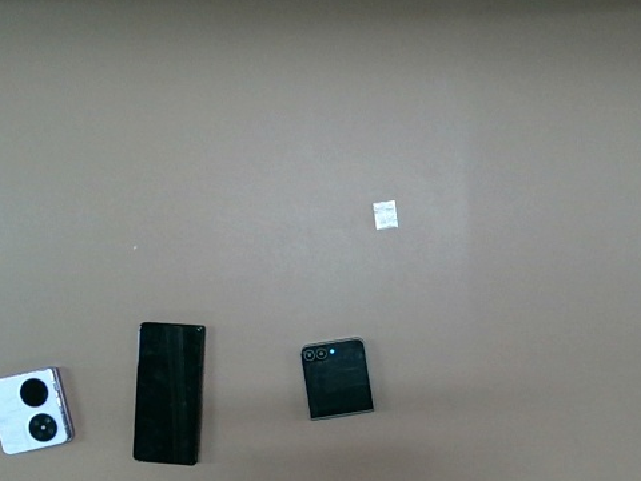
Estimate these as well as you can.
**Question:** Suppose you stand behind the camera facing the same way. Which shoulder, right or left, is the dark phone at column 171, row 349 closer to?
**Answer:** left

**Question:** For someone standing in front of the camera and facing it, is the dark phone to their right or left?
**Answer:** right

